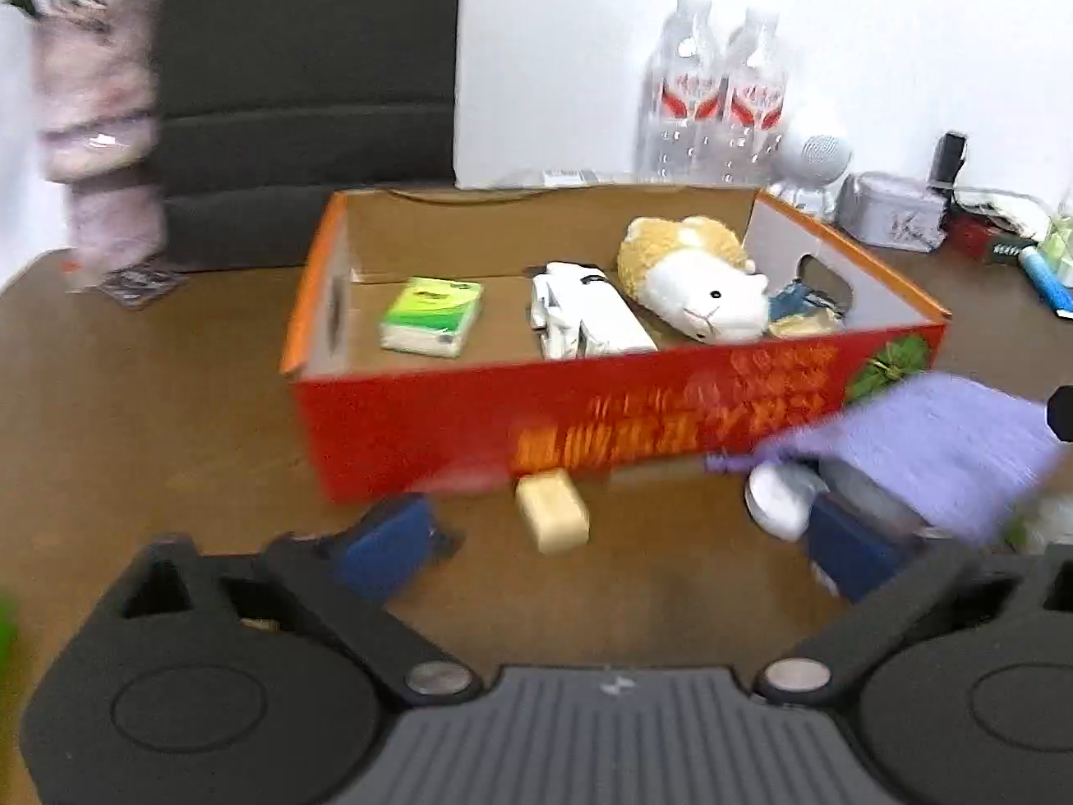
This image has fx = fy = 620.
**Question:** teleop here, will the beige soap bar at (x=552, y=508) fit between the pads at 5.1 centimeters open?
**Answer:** Yes

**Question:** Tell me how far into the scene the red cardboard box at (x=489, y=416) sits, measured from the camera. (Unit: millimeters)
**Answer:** About 234 millimeters

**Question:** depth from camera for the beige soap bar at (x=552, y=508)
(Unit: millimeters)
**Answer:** About 242 millimeters

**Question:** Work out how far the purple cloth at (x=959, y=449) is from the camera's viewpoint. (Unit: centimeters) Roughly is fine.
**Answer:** About 22 centimeters

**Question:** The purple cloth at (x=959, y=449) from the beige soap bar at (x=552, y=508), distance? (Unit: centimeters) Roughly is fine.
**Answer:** About 17 centimeters

